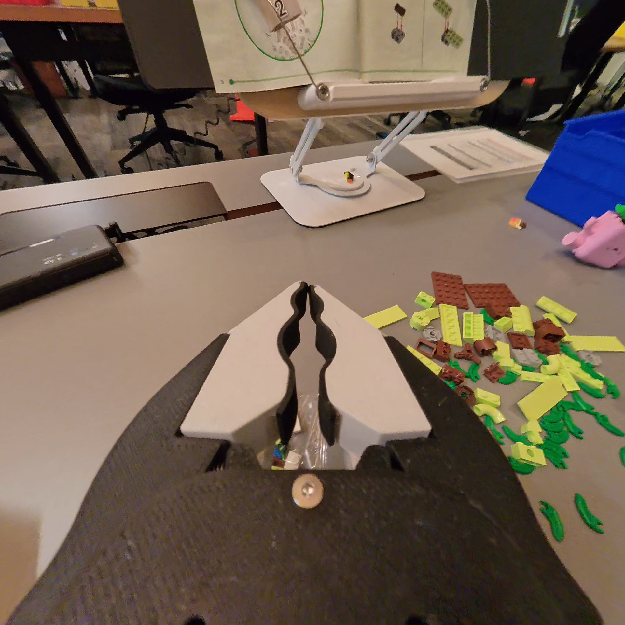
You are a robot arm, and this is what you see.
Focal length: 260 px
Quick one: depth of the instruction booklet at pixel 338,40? In camera coordinates, the instruction booklet at pixel 338,40 has a depth of 221 mm.
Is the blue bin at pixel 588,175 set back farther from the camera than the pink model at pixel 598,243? yes
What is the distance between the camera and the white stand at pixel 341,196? The distance from the camera to the white stand at pixel 341,196 is 389 mm.
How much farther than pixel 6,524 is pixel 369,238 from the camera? With pixel 6,524 set to zero depth, pixel 369,238 sits at 190 mm.
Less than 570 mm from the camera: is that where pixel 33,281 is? yes
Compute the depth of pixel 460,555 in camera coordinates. The camera sees pixel 460,555 at a depth of 43 mm.
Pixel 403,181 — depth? The image puts pixel 403,181 at a depth of 432 mm.
